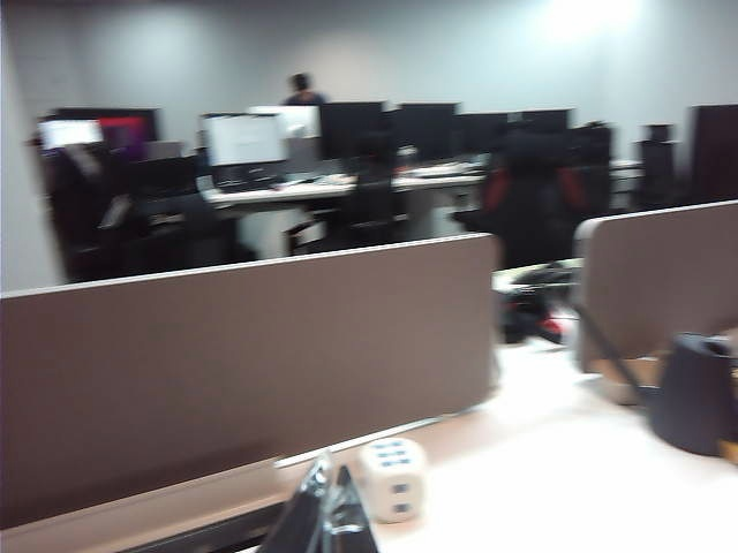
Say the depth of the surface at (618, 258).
3.3 ft.
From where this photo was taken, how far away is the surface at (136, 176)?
7.5 ft.
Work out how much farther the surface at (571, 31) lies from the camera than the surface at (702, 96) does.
2.5 ft.
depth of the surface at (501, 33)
16.0 ft.
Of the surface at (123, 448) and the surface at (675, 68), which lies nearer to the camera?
The surface at (123, 448).
